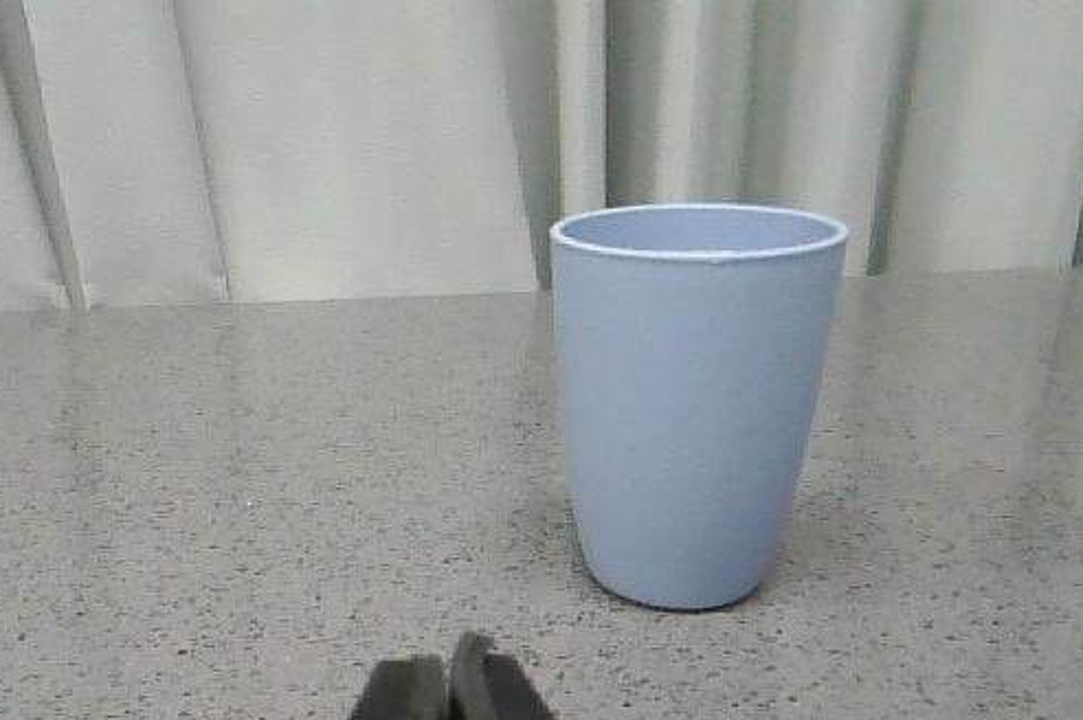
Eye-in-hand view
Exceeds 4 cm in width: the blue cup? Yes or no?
Yes
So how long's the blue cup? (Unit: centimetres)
12.1 cm
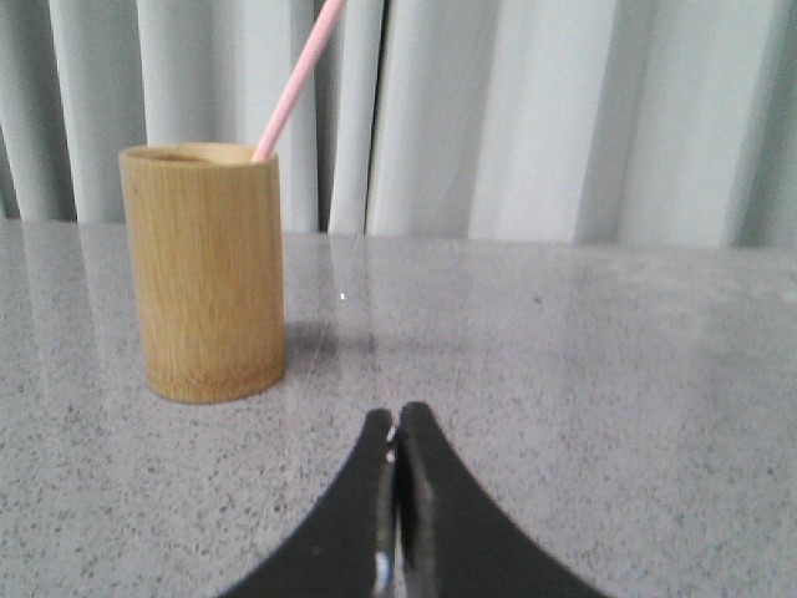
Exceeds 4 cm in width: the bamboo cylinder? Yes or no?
Yes
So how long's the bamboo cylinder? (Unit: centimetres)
15.0 cm
